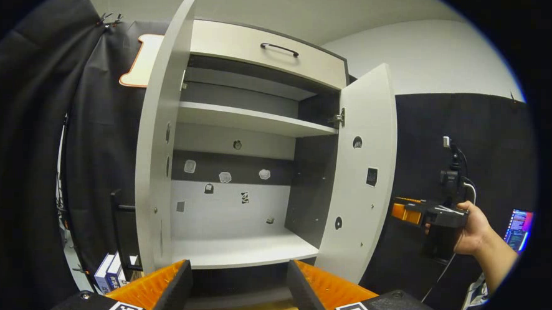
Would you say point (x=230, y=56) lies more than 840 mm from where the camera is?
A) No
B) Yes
A) No
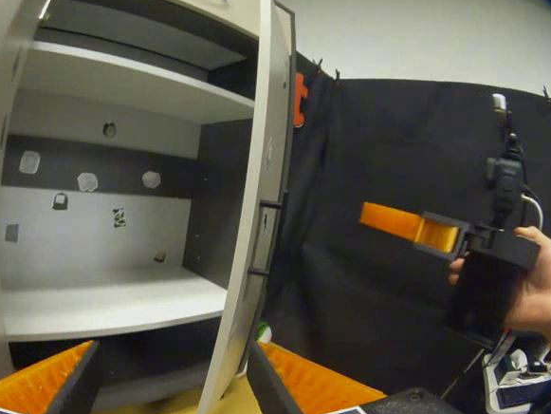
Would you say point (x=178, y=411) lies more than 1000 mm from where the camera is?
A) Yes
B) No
B) No
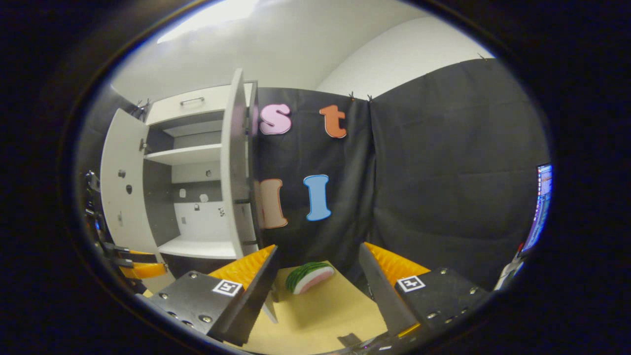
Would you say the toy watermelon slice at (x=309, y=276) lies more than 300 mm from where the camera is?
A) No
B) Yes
B) Yes
